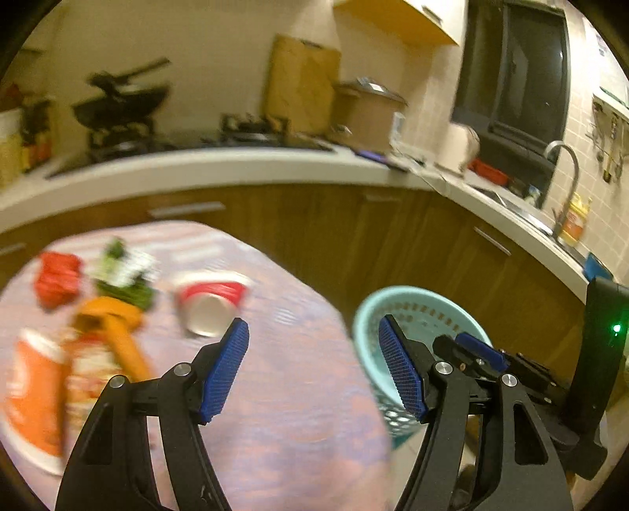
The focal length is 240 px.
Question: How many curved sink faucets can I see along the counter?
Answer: One

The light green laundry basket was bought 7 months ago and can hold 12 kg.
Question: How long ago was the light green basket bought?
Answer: 7 months ago

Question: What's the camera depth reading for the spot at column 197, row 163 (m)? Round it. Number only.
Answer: 0.36

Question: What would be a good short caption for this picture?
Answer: Robot gripper in a home kitchen

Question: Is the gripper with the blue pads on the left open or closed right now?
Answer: Open

